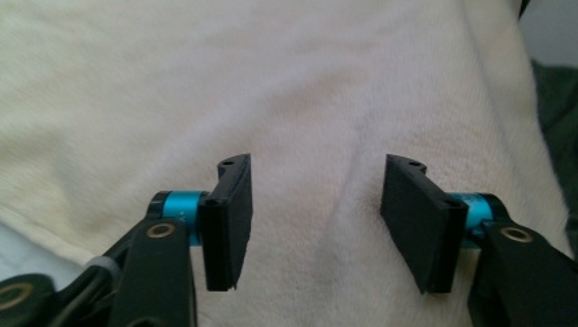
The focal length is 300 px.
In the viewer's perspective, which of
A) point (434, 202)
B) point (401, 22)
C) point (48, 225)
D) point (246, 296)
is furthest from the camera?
point (401, 22)

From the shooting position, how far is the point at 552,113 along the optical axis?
246mm

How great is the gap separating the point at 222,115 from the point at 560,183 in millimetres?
255

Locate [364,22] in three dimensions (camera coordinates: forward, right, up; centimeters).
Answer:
(22.7, 5.8, 10.9)

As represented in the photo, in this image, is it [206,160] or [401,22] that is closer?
[206,160]

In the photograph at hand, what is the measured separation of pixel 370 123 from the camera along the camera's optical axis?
0.17m

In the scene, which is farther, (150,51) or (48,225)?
(150,51)

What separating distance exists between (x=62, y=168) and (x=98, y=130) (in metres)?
0.03

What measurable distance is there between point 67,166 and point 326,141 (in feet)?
0.47

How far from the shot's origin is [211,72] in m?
0.20

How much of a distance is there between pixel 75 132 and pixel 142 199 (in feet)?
0.23

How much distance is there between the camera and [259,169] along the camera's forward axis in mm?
158

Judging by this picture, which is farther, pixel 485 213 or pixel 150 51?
pixel 150 51

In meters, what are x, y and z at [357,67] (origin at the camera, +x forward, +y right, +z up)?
(0.199, 0.046, 0.065)

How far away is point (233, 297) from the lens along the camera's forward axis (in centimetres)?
12.3

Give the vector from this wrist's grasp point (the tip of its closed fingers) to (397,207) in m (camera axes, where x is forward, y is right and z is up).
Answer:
(-0.019, 0.025, -0.007)

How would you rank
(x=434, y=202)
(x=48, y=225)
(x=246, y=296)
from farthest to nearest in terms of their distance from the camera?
(x=48, y=225)
(x=246, y=296)
(x=434, y=202)

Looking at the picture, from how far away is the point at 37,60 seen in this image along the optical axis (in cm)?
21.6

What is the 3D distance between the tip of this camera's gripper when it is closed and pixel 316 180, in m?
0.04

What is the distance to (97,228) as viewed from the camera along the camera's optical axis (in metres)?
0.14

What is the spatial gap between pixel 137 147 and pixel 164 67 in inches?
2.77

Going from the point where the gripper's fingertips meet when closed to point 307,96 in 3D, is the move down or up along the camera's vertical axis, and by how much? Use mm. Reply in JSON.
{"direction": "up", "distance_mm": 50}

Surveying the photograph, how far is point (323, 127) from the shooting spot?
0.565 feet

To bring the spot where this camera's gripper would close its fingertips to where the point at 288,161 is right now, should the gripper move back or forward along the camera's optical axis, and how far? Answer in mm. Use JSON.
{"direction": "forward", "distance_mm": 47}

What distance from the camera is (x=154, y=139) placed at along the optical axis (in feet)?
0.56

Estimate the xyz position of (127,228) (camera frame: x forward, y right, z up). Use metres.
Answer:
(0.142, -0.078, -0.031)

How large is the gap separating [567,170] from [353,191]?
21.3 centimetres
